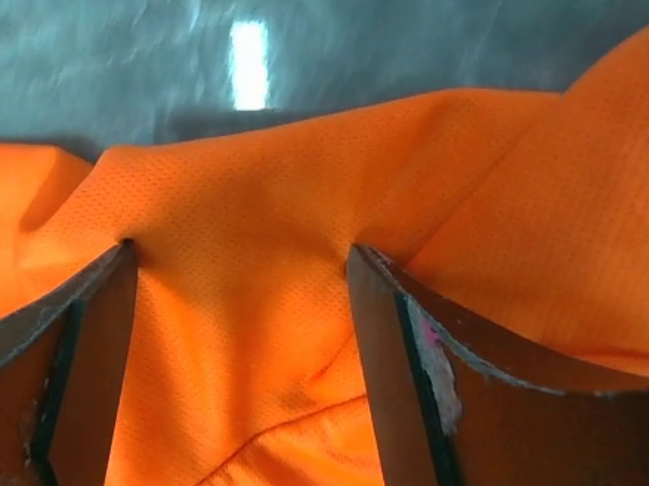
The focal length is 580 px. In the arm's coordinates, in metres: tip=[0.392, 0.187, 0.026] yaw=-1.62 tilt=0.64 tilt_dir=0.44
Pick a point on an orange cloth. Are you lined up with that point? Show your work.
Orange cloth: pixel (566, 214)
Going straight down, the gripper lands at: (242, 259)
Gap right in the image ≈ 0.072 m
Gap up in the image ≈ 0.022 m
Image right, in the arm's axes = (cos(yaw), sin(yaw)) = (cos(-1.62), sin(-1.62)) = (-0.049, -0.999)
Image up, in the arm's axes = (-sin(yaw), cos(yaw)) = (0.999, -0.049)
Move = gap right × image right + gap up × image up = 0.072 × (-0.049, -0.999) + 0.022 × (0.999, -0.049) = (0.018, -0.073) m
New position = tip + move = (0.392, 0.187) + (0.018, -0.073) = (0.410, 0.114) m
Distance to move = √(0.018² + (-0.073)²) = 0.075 m
Lined up (within 0.02 m)? 0.075 ≥ 0.02, so no
